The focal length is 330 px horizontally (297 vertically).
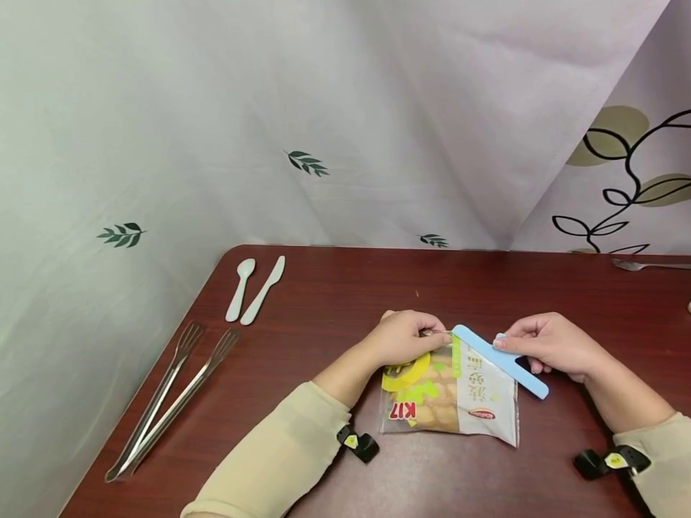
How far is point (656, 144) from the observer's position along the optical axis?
1.227 ft

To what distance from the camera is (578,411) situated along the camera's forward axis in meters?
0.404

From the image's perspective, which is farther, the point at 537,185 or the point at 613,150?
the point at 613,150

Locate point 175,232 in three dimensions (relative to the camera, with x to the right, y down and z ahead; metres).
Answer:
(-0.288, -0.050, 0.610)

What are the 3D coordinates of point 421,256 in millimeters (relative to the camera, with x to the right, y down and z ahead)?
(151, -7, 646)

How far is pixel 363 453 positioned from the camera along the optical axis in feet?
1.318

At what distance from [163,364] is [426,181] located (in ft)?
1.715

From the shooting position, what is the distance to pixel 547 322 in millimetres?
424

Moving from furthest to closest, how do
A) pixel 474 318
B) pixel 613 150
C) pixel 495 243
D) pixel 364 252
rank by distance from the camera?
1. pixel 364 252
2. pixel 495 243
3. pixel 474 318
4. pixel 613 150

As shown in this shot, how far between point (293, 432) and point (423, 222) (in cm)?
40.2

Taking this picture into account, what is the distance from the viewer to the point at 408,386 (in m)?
0.445

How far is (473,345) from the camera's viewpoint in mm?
464

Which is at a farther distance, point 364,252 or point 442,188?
point 364,252

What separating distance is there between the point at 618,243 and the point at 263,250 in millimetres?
677

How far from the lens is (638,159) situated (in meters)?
0.398

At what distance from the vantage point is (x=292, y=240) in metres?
0.700

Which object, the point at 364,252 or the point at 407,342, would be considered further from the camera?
the point at 364,252

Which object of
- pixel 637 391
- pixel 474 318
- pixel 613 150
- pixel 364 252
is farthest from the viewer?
pixel 364 252

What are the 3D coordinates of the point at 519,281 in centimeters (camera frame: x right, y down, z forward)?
(30.8, 4.4, 55.3)

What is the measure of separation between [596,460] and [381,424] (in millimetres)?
254

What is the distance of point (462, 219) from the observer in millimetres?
566

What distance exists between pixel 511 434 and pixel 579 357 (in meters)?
0.135

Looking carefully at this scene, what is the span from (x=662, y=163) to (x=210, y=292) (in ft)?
2.480
